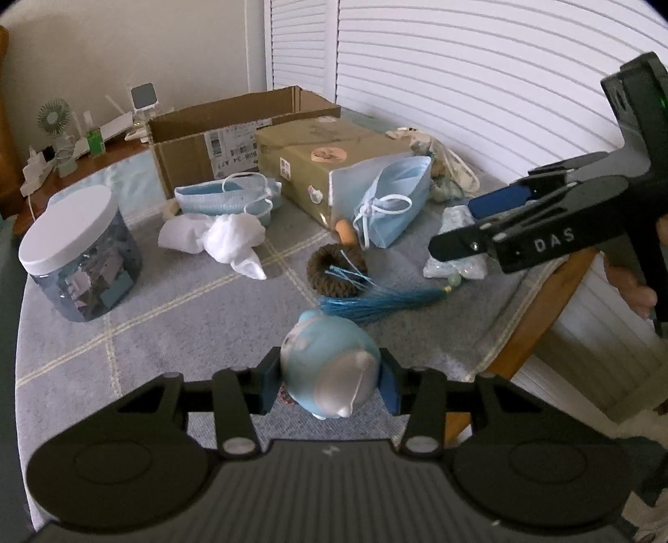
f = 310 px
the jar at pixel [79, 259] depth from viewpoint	16.4 cm
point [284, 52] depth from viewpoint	73.7 cm
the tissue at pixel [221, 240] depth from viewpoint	21.2 cm
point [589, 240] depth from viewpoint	9.9 cm
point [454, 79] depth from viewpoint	34.9 cm
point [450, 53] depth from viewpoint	32.8 cm
